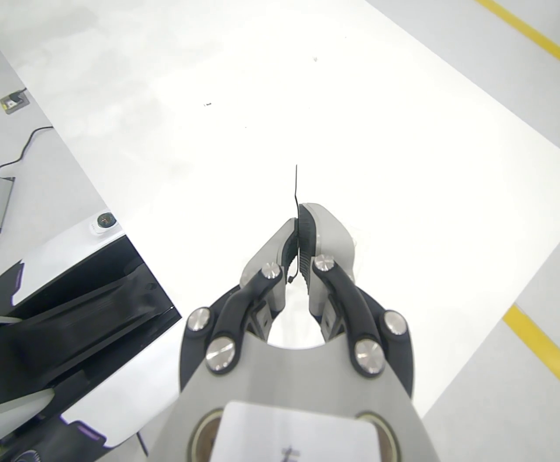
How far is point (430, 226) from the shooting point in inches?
11.20

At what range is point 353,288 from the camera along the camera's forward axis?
0.077m

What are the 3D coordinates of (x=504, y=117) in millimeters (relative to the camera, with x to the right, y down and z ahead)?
(356, -169, 334)

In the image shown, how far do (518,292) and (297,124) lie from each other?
1.305 feet

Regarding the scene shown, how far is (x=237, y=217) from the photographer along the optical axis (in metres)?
0.282

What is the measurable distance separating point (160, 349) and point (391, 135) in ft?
2.383

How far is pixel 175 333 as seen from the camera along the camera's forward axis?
519 millimetres

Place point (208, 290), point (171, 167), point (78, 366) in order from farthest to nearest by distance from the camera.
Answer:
1. point (78, 366)
2. point (171, 167)
3. point (208, 290)

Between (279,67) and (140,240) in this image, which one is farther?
(279,67)

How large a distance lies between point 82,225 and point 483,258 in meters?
0.988

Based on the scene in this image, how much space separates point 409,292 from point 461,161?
227 millimetres

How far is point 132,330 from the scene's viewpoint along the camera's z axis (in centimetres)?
55.7

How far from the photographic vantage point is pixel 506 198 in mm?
298

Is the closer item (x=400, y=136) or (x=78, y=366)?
(x=400, y=136)

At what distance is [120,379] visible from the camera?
48.7 centimetres

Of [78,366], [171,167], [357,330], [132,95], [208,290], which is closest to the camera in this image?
[357,330]

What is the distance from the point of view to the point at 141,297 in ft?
1.962

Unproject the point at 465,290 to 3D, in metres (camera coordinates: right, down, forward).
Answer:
(0.228, 0.101, 0.264)

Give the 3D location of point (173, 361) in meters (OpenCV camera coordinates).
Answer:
(-0.317, 0.375, 0.503)

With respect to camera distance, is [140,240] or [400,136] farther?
[400,136]

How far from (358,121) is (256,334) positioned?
34.5 centimetres

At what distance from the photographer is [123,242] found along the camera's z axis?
59.3 centimetres
